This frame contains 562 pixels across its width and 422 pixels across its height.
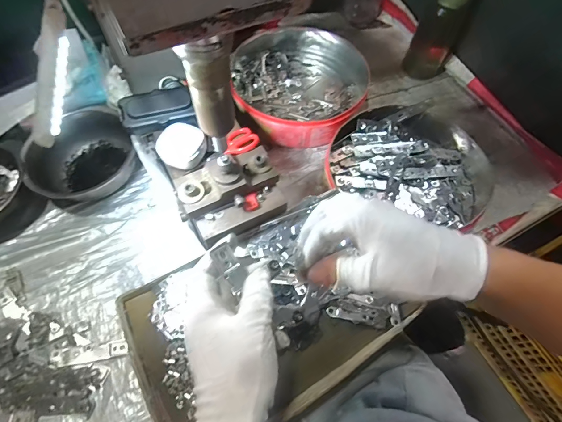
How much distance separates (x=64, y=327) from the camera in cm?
41.3

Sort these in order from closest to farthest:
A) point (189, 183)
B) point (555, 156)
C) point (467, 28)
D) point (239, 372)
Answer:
1. point (239, 372)
2. point (189, 183)
3. point (555, 156)
4. point (467, 28)

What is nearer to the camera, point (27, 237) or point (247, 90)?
point (27, 237)

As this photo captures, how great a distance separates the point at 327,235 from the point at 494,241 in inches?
15.16

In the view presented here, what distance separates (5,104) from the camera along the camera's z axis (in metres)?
0.53

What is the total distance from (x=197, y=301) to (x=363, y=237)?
0.453 ft

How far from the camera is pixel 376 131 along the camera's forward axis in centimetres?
55.9

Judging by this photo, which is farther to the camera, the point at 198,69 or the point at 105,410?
the point at 105,410

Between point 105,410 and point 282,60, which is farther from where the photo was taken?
point 282,60

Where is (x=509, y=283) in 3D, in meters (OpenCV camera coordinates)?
(0.172, 0.054, 0.247)

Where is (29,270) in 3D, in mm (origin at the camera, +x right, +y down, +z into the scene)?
(-345, 81, 452)

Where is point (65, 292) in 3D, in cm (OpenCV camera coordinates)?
(-29.1, 11.0, 44.3)

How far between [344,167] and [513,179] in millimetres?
293

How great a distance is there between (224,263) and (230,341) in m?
0.07

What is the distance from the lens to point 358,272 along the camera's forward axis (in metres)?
0.25

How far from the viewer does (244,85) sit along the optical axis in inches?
24.36

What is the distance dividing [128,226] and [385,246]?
39.8 centimetres

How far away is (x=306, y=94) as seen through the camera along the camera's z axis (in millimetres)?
633

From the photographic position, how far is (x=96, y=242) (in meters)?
0.48

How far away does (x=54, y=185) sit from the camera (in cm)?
51.4

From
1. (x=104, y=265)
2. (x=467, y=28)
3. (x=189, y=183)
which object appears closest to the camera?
(x=189, y=183)

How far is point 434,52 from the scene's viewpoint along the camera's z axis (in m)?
0.65

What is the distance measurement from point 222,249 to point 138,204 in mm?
284
